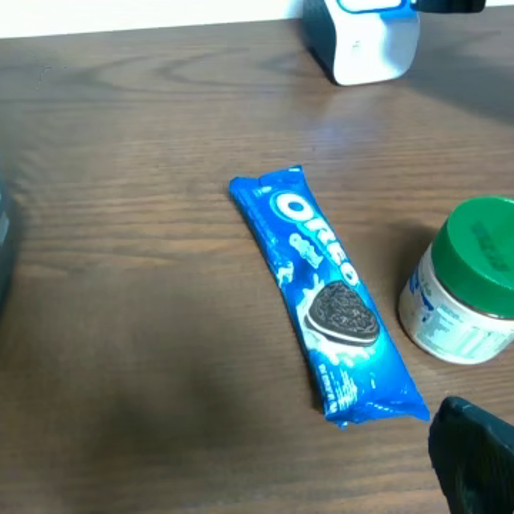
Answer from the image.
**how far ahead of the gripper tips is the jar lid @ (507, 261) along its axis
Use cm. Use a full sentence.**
The approach depth from the fingertips to the jar lid @ (507, 261) is about 13.6 centimetres.

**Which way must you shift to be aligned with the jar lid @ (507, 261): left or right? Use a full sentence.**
To reach the jar lid @ (507, 261), the hand has to go right.

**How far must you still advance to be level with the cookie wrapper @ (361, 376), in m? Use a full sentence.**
Ignoring sideways offset, the cookie wrapper @ (361, 376) is ahead of the fingertips along the approach axis by 0.130 metres.

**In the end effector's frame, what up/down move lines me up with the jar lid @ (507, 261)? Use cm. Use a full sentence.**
The TCP, moving up or down in the gripper's own frame to center on the jar lid @ (507, 261), needs to go 3.1 centimetres down.

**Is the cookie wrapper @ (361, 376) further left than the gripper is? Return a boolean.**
false

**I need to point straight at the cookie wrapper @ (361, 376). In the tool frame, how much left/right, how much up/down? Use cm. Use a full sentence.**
To center the cookie wrapper @ (361, 376) on the tool axis, the gripper moves 8.6 centimetres to the right and 9.8 centimetres down.

